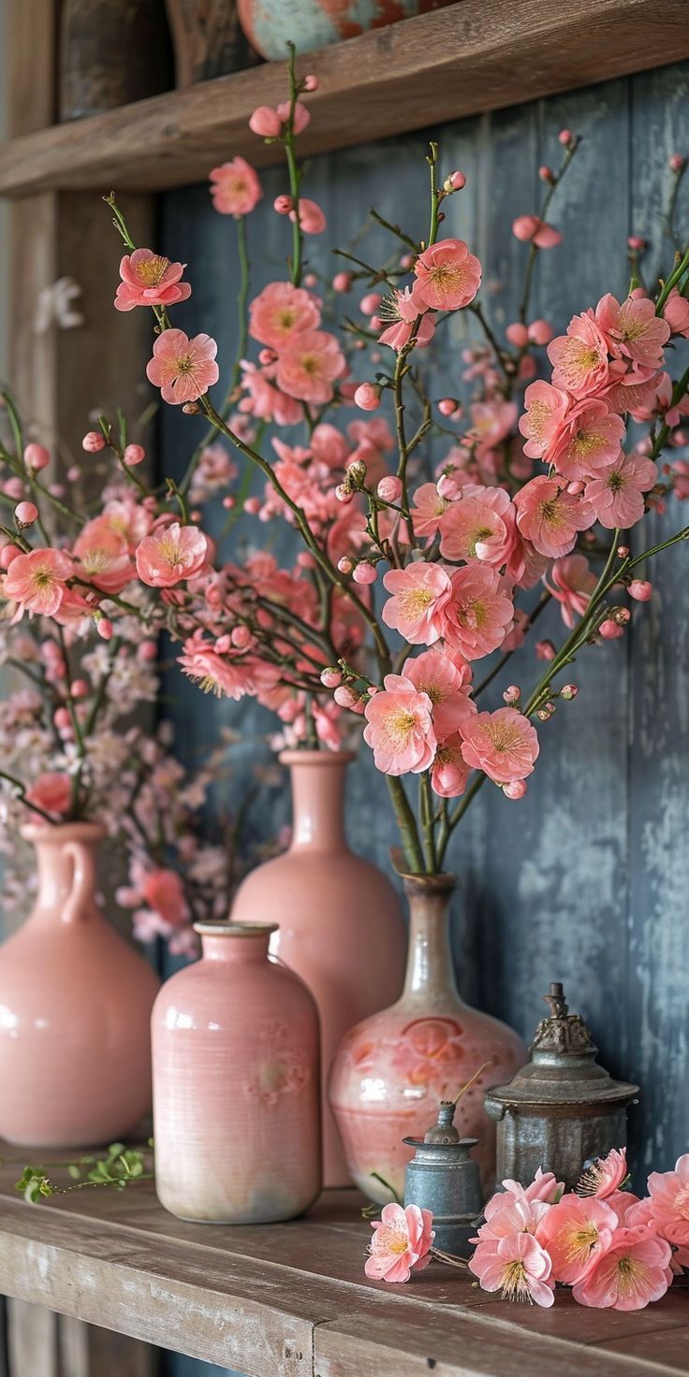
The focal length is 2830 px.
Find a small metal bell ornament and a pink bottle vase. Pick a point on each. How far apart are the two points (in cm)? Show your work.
Small metal bell ornament: at (558, 1102), depth ≈ 150.6 cm
Pink bottle vase: at (327, 916), depth ≈ 169.8 cm
Gap in the image plane ≈ 15.0 cm
Depth gap = 169.8 - 150.6 = 19.2 cm
Total distance = sqrt(gap in the image plane^2 + depth gap^2) = sqrt(15.0^2 + 19.2^2) = 24.4 cm
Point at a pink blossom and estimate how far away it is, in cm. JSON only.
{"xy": [400, 727], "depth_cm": 147.6}
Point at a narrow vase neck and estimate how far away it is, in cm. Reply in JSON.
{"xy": [431, 941], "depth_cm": 162.1}
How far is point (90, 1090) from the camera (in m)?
1.755
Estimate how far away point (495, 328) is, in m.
1.760
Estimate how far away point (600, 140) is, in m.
1.699
